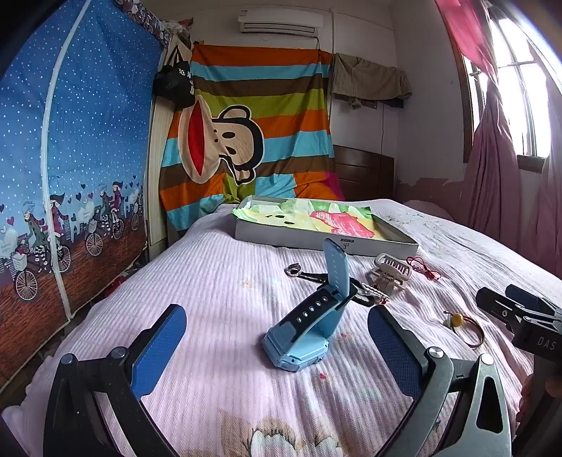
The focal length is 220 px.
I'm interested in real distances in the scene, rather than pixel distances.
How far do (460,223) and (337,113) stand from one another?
4.531 feet

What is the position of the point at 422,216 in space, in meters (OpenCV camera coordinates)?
(0.473, -0.094, 0.585)

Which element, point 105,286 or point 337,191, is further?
point 337,191

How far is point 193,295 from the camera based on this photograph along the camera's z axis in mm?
181

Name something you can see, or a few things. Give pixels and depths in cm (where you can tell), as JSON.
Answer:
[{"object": "yellow bead", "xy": [457, 319]}, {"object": "shallow box", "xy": [315, 238], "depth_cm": 33.6}, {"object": "red cord bracelet", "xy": [424, 269]}, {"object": "blue dotted wardrobe cover", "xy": [70, 158]}, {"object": "light blue watch", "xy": [308, 330]}]

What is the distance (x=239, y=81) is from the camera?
1.383 m

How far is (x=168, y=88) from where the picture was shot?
883 millimetres

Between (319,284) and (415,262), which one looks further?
(415,262)

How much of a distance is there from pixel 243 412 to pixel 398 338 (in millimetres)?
98

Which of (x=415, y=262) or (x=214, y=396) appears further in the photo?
(x=415, y=262)

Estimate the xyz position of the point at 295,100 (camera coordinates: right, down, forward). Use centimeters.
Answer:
(15.1, -120.8, 151.0)

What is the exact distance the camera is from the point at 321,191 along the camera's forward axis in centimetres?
143.2

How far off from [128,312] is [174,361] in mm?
60

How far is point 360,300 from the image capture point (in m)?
0.237

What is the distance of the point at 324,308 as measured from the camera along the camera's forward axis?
14.1 cm

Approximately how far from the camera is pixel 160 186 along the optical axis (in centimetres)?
128.3

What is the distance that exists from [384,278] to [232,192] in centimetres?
125.4

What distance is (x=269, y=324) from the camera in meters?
0.184
